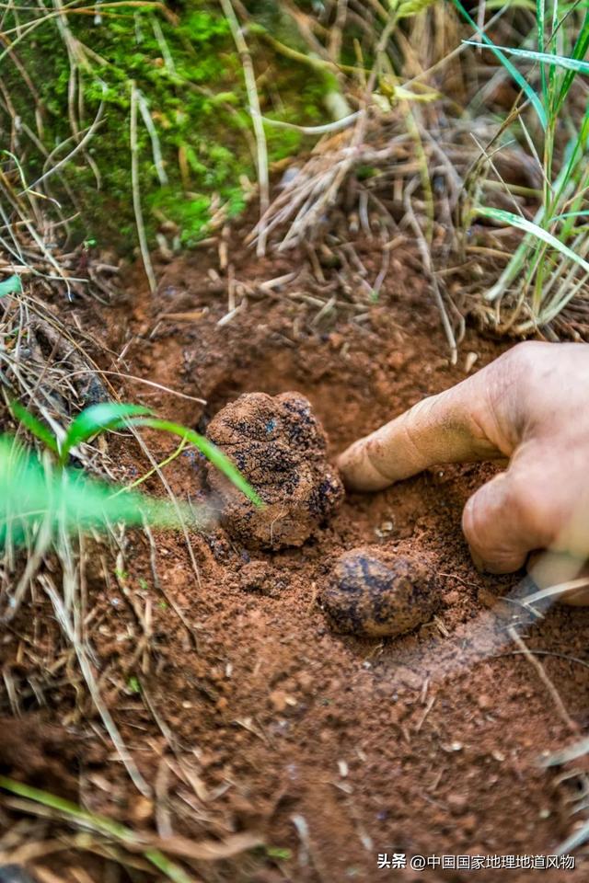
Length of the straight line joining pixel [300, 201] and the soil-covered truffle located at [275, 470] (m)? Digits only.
0.108
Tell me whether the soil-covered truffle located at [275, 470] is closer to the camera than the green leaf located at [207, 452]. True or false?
false
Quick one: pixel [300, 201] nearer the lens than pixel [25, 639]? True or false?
false
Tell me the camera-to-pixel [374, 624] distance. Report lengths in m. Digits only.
0.332
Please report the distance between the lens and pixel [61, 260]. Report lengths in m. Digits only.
0.378
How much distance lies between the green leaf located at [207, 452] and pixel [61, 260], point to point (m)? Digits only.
0.119
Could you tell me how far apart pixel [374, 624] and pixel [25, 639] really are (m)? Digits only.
0.101
